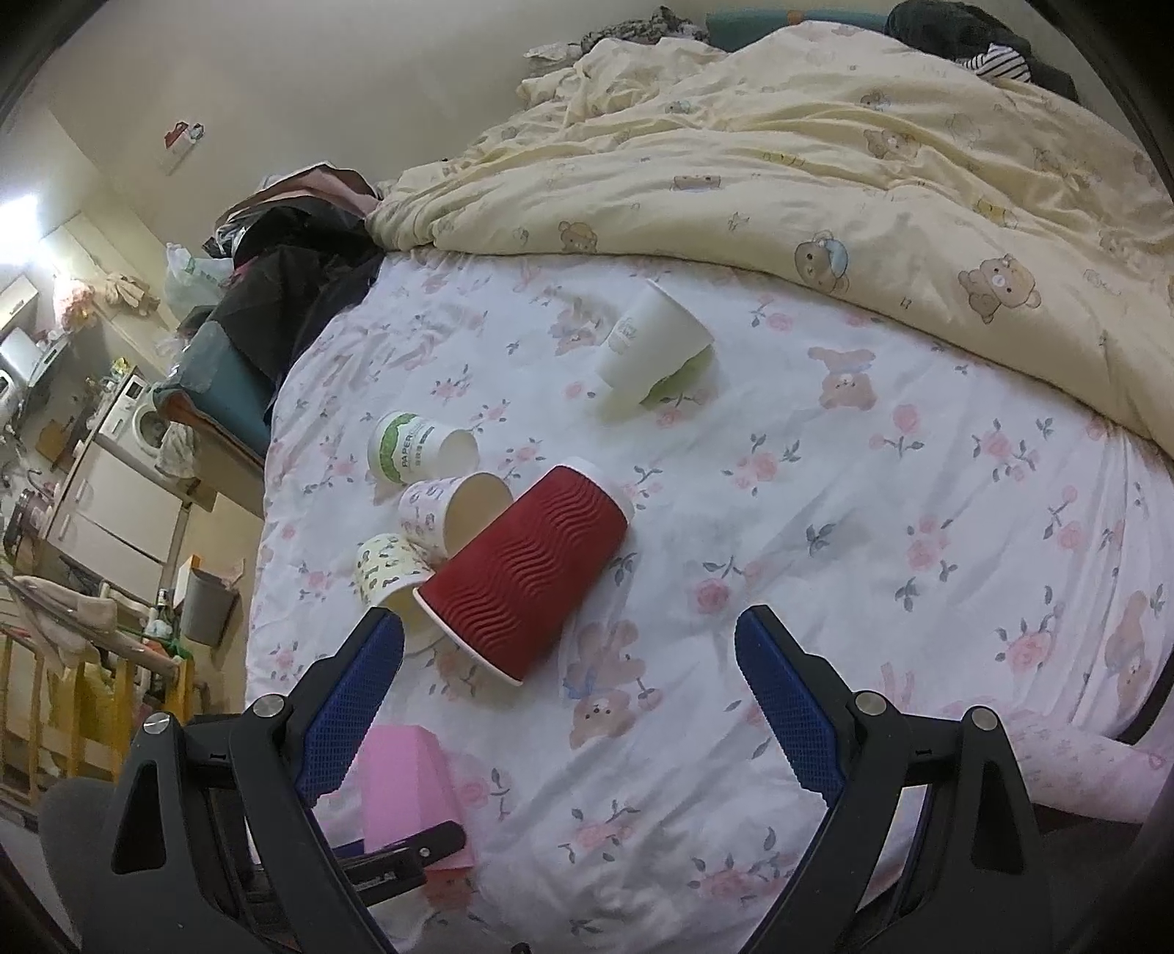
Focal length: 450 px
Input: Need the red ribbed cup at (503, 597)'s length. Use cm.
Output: 12.3 centimeters
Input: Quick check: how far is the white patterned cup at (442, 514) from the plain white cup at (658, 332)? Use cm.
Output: 19.7 centimeters
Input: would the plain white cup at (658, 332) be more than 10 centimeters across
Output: no
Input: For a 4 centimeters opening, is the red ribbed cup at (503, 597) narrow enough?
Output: no
